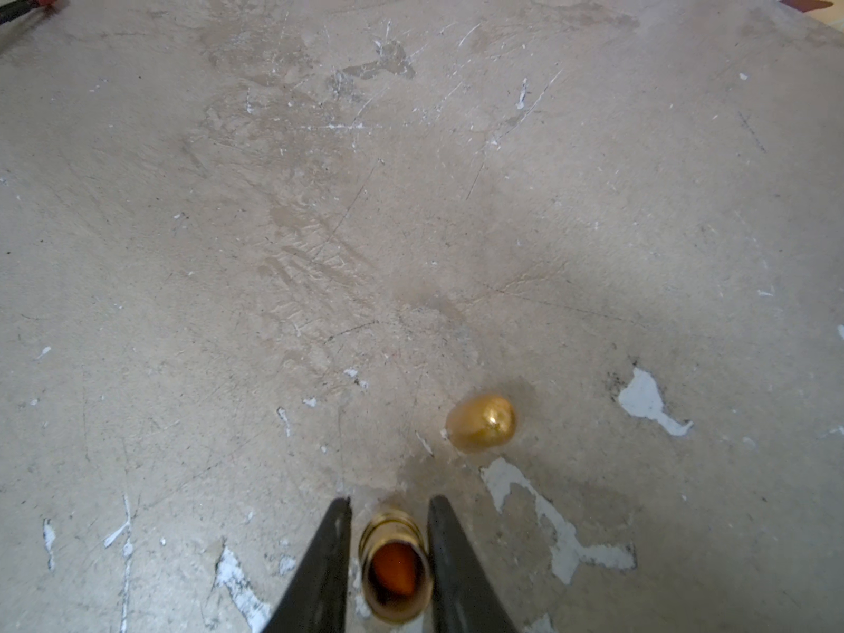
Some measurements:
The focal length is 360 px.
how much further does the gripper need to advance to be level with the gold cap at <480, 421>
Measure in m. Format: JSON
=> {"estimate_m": 0.027}
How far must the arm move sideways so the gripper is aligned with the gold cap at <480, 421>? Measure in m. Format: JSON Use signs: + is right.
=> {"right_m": 0.030}
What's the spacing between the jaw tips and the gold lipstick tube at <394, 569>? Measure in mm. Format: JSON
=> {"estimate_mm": 14}
